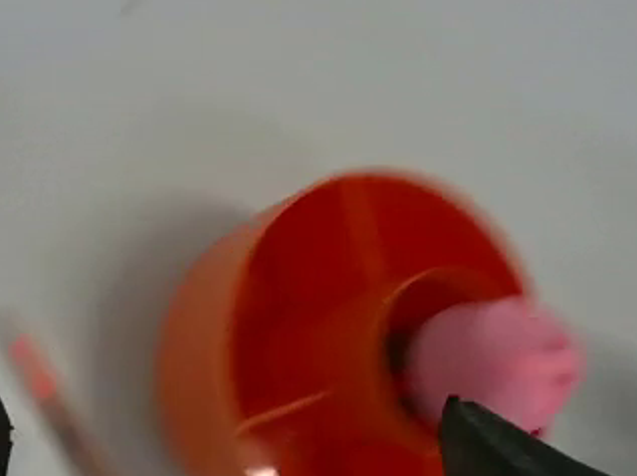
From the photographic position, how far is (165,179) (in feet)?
1.152

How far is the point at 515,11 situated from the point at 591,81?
70mm

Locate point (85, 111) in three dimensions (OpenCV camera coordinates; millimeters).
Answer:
(-100, -54, 338)

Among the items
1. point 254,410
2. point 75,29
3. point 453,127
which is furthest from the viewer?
point 453,127

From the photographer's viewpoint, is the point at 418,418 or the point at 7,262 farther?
the point at 7,262

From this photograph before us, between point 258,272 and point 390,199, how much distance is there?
0.064 metres

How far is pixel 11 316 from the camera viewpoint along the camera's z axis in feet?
0.993

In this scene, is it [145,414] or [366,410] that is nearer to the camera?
[366,410]

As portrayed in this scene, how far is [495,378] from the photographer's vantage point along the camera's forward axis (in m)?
0.250

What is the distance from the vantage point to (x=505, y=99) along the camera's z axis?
1.554ft

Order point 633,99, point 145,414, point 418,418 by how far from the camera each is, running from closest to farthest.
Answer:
point 418,418
point 145,414
point 633,99

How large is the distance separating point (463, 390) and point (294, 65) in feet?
0.671

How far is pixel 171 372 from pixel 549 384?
150 millimetres

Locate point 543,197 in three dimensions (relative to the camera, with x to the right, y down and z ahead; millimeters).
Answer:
(130, -22, 474)

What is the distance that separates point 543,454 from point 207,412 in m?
0.193

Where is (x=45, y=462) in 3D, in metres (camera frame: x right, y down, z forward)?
(-0.108, 0.089, 0.297)

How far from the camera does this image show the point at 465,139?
451mm

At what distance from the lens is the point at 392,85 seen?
0.432 metres

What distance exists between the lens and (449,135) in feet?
1.462

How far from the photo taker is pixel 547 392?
246mm

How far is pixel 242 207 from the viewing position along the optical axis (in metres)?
0.368

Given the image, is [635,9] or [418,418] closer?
[418,418]

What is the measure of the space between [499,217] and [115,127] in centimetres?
22.1
